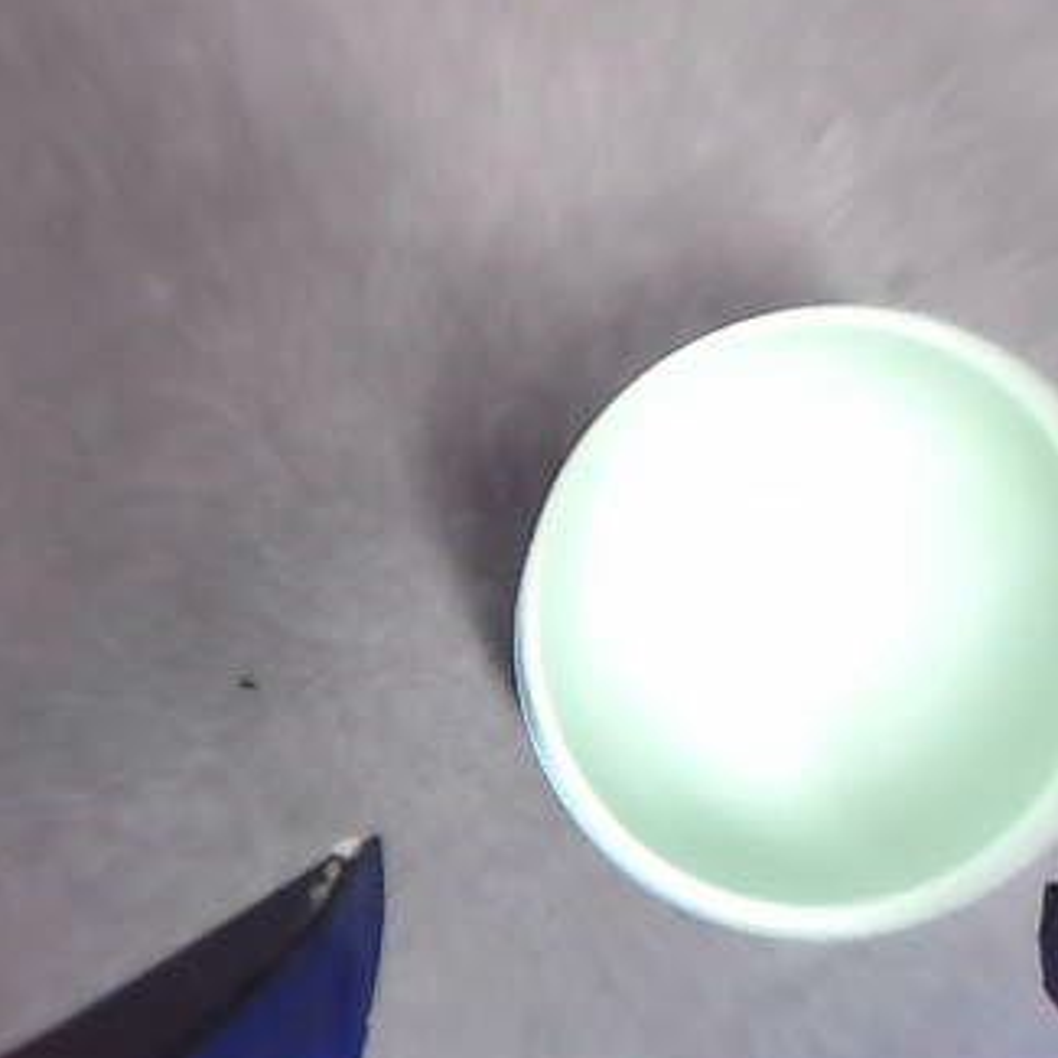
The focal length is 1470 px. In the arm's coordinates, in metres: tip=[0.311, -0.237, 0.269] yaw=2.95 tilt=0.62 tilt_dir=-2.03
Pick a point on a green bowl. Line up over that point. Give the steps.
Green bowl: pixel (831, 610)
Going straight down, the gripper lands at: (536, 932)
Offset right in the picture ~ 0.079 m
Offset up in the picture ~ 0.086 m
Picture right, in the arm's axes = (cos(yaw), sin(yaw)) = (cos(2.95), sin(2.95)) = (-0.982, 0.190)
Picture up, in the arm's axes = (-sin(yaw), cos(yaw)) = (-0.190, -0.982)
Move = offset right * picture right + offset up * picture up = 0.079 * (-0.982, 0.190) + 0.086 * (-0.190, -0.982) = (-0.094, -0.069) m
Target = tip + move = (0.311, -0.237) + (-0.094, -0.069) = (0.217, -0.306) m
Distance to move = sqrt((-0.094)**2 + (-0.069)**2) = 0.117 m
Lined up before moving (within 0.02 m)? 0.117 >= 0.02, so no
